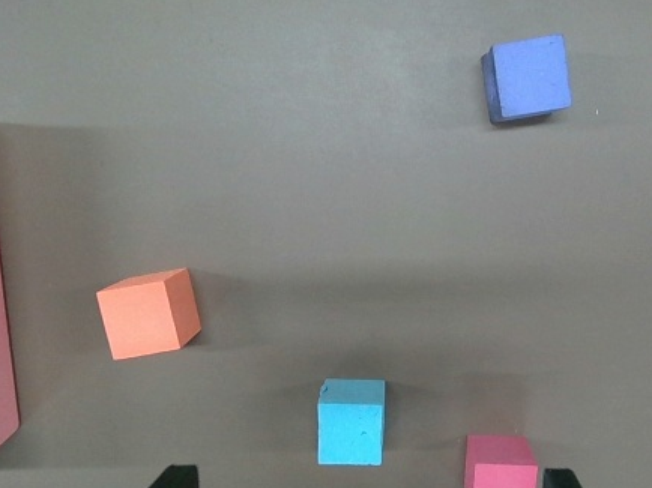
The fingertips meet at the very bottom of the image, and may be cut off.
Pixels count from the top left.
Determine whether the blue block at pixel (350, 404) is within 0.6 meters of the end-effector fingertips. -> yes
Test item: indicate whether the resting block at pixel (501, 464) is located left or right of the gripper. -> right
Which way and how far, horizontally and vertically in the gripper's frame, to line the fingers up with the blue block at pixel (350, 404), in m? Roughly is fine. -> left by 0.04 meters, down by 0.09 meters
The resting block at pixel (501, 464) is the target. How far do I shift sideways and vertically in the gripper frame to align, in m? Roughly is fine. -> right by 0.09 meters, down by 0.15 meters
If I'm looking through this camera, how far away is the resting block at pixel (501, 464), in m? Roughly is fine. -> 0.53 meters
